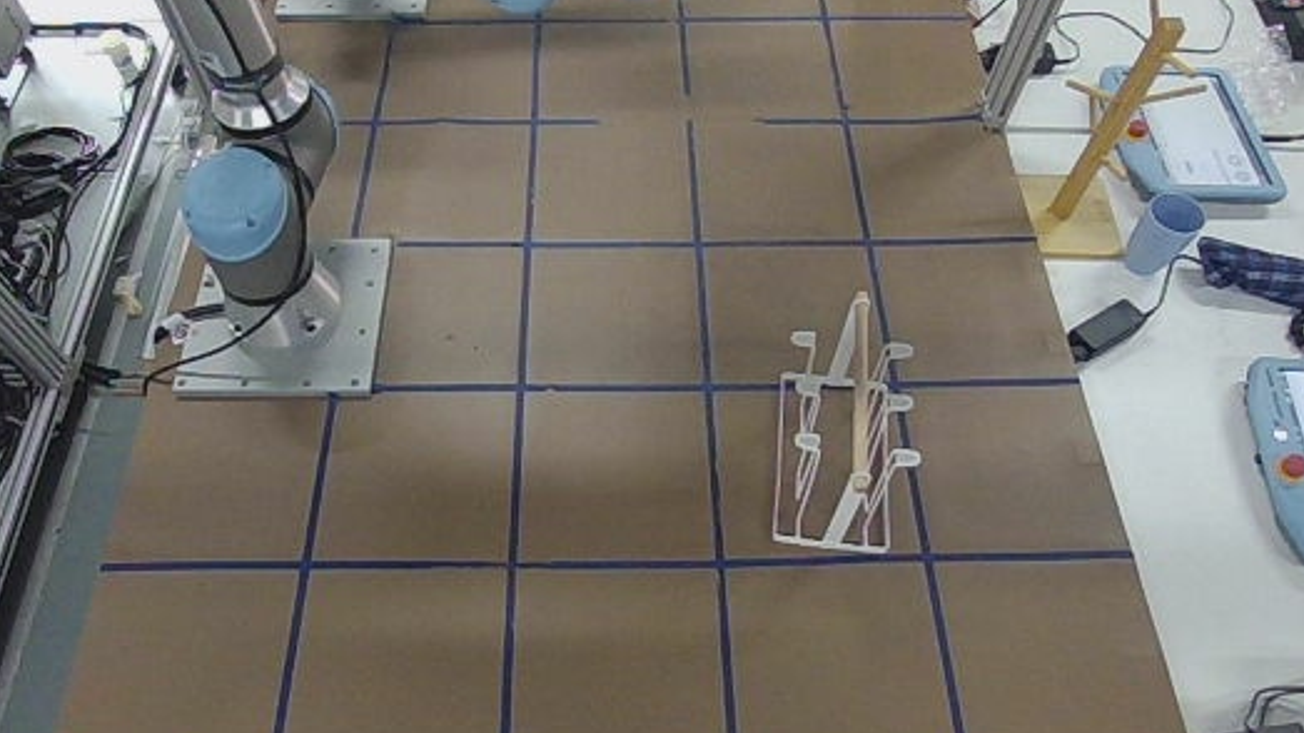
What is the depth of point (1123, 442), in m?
1.222
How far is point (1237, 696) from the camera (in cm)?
105.6
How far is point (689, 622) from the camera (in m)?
1.027
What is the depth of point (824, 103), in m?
1.440
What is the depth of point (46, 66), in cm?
246.1
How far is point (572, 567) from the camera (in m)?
1.061
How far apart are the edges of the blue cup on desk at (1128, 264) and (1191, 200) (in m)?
0.121
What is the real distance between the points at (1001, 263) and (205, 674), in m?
1.133
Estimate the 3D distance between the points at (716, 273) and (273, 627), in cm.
72.5
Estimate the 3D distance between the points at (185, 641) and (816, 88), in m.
1.191
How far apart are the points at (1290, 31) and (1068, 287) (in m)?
0.711
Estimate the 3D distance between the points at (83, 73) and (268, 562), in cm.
203.1
